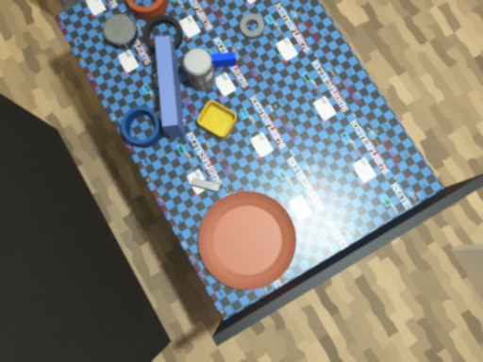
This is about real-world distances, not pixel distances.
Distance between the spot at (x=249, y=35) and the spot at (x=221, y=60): 4 inches
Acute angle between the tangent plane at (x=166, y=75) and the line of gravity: 90 degrees
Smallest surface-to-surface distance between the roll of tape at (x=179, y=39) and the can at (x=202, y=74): 3 inches
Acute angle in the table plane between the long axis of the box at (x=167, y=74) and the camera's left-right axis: 84 degrees
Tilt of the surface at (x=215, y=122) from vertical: 90 degrees
